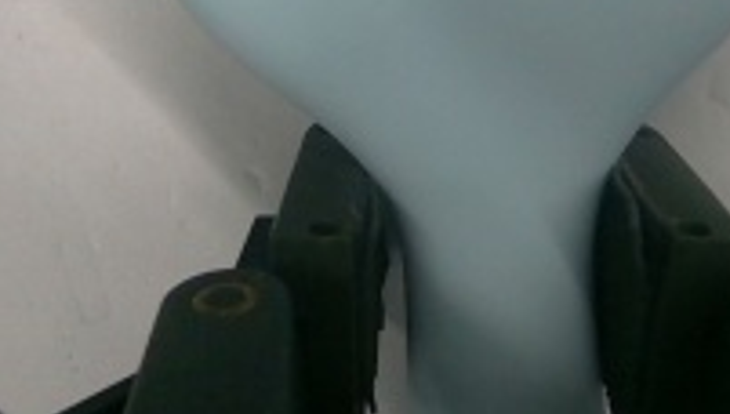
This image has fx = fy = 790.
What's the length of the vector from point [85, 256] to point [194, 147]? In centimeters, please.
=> That's roughly 2.2 cm.
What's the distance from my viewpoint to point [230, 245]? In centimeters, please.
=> 11.2 cm or so.
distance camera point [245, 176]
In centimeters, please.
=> The depth is 11.0 cm.
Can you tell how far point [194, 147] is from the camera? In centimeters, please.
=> About 11.0 cm.
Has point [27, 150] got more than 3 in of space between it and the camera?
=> Yep
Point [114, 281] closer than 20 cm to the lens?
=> Yep
